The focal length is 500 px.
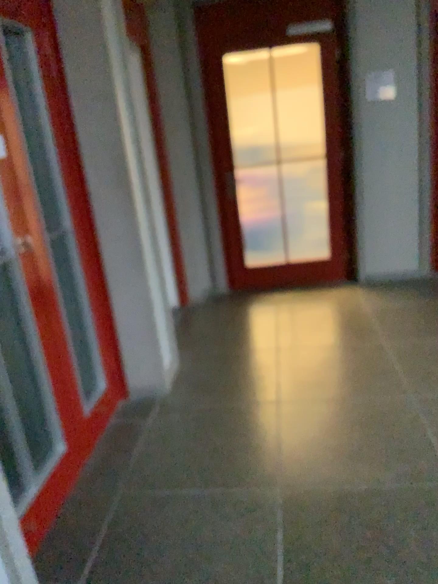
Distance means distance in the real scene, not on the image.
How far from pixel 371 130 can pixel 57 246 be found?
2903 mm

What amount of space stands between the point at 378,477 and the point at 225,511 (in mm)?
640

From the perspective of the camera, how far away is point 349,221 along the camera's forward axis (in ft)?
14.4

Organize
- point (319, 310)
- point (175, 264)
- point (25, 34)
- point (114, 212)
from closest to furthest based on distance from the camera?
point (25, 34) → point (114, 212) → point (319, 310) → point (175, 264)

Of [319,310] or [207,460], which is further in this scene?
[319,310]

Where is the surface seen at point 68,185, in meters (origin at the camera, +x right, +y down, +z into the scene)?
(-0.73, -0.49, 2.44)

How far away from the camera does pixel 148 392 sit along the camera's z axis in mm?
2910

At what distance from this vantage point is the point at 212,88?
4.14 metres

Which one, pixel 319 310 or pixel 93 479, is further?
pixel 319 310

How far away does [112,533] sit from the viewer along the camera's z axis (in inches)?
75.5

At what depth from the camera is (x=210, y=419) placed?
2605 mm

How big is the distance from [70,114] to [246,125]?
6.88 feet

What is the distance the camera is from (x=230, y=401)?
275cm

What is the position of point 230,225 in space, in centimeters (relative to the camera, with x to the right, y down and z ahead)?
(11, -54, 449)

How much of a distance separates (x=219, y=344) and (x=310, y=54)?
2452mm

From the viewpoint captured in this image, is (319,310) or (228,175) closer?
(319,310)

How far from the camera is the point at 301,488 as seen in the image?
203 centimetres

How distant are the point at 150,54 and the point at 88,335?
2.37 meters

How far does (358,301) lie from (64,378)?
2.60m

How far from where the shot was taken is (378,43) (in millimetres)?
3877

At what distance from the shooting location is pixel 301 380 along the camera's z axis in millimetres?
2875

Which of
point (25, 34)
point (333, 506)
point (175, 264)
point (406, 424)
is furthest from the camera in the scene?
point (175, 264)

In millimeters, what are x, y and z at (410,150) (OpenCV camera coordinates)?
(1572, -1102, 4074)
